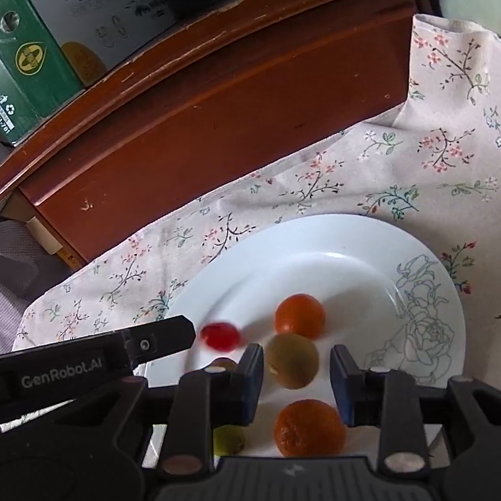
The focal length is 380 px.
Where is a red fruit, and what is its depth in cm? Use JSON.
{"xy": [220, 335], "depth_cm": 23.9}
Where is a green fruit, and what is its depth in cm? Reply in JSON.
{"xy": [227, 440], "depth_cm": 18.0}
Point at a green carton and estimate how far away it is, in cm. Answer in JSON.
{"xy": [8, 40], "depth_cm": 20.8}
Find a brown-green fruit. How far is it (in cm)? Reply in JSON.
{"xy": [292, 359], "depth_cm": 18.5}
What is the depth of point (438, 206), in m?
0.247
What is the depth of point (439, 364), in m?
0.171
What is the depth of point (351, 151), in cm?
32.4
